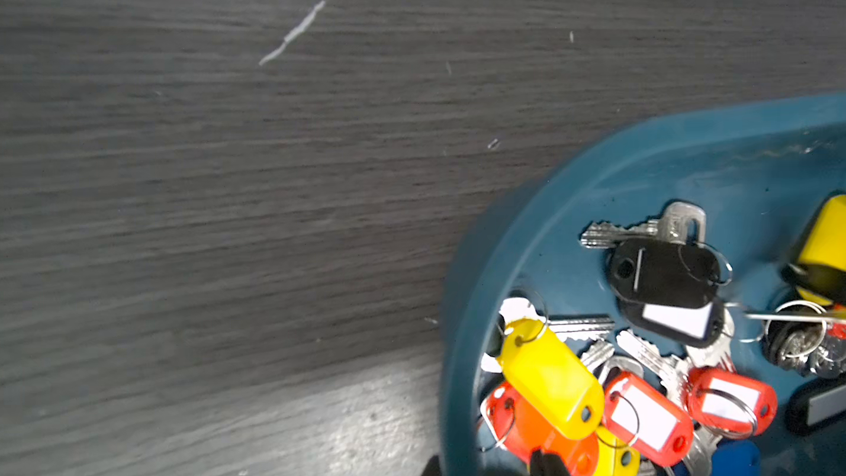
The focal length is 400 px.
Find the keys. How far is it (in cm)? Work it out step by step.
Location: (647, 405)
Opposite edges: (628, 443), (664, 396)
Size in pixels = √((664 - 628)² + (443 - 396)²) = 59 px
Physical size ≈ 1.9 cm
Distance from the camera = focal length · physical size / size in pixels = 400 · 1.9 / 59 = 12.9 cm
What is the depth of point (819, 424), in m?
0.174
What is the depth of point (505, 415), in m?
0.116
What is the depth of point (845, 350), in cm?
17.2
